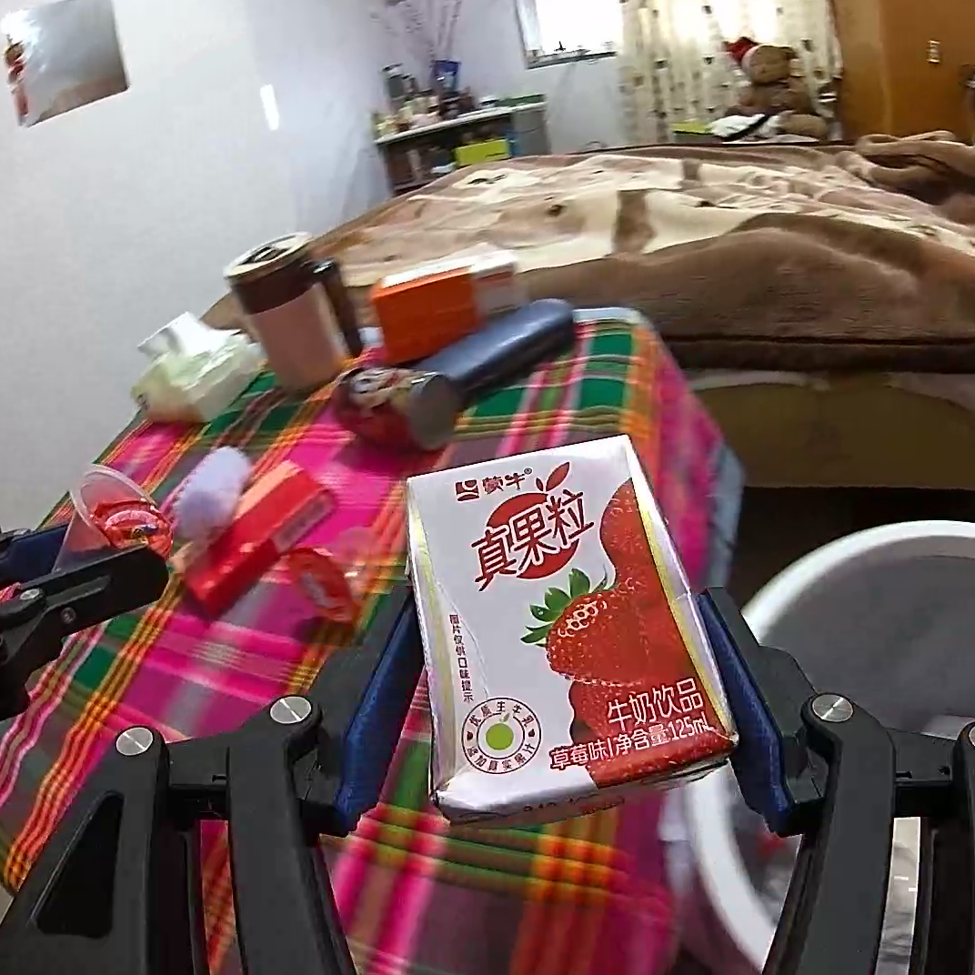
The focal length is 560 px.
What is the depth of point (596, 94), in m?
2.288
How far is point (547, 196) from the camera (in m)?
1.255
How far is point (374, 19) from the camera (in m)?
2.026
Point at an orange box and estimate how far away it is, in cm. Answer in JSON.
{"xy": [437, 303], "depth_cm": 45.1}
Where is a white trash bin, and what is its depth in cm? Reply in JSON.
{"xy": [938, 623], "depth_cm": 24.1}
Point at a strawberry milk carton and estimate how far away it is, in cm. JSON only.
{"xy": [568, 660], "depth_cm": 9.2}
